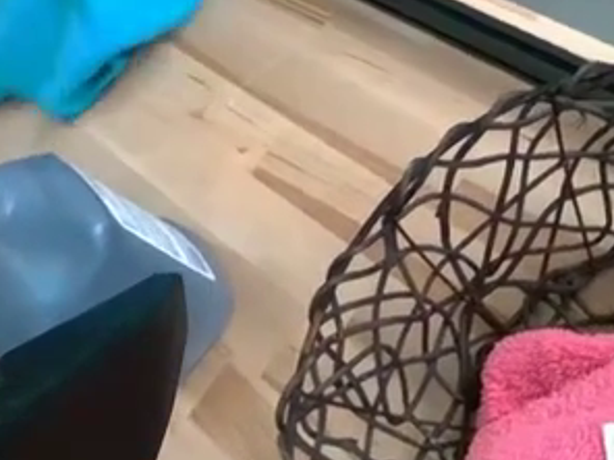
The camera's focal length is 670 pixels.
The depth at the point at (88,403) is 8 cm.
Depth-wise, of the point at (542,46) and the point at (71,59), the nearer is the point at (542,46).
Comparing how far the point at (84,272) and the point at (241,452) are from the camera, the nearer is the point at (84,272).
The estimated depth of the point at (351,75) from the camera is 44 cm.
The depth of the point at (523,27) is 39 cm.
Between the point at (542,46) and the point at (241,452), the distance is 29 cm.
